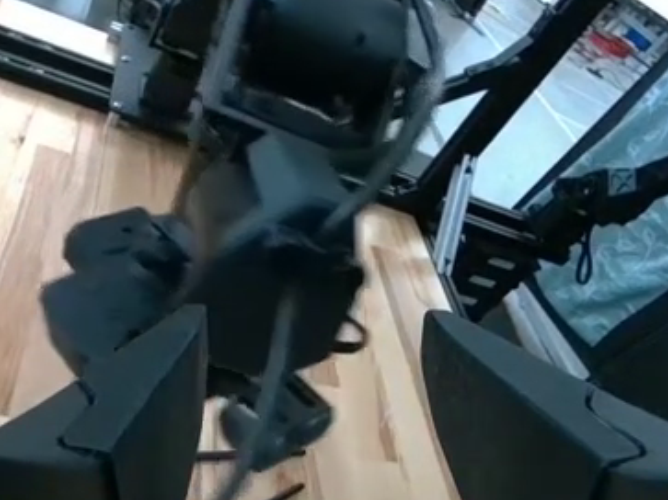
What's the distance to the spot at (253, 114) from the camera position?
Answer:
approx. 22.3 centimetres
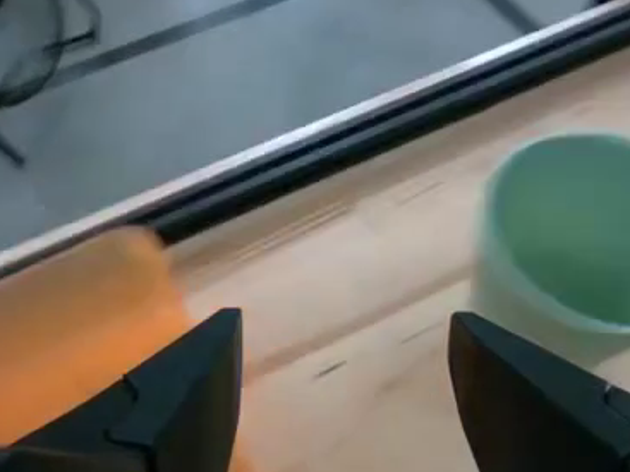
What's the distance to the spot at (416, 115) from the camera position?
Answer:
approx. 34.2 centimetres
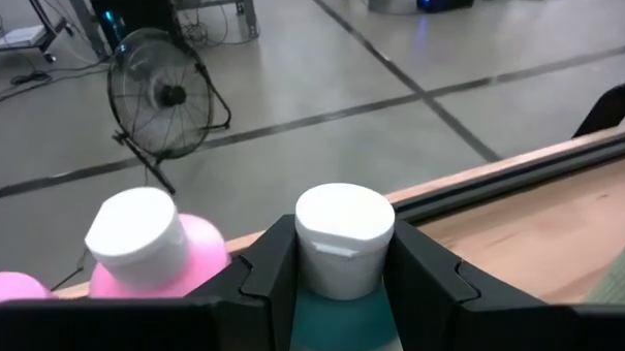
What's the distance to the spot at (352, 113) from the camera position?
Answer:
approx. 194.0 centimetres
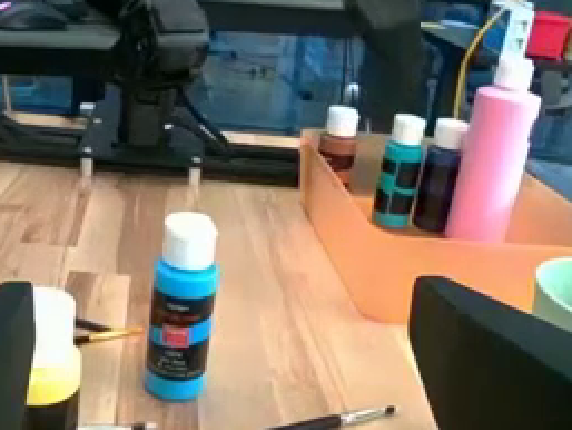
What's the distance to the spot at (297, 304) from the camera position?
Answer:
approx. 52.0 centimetres
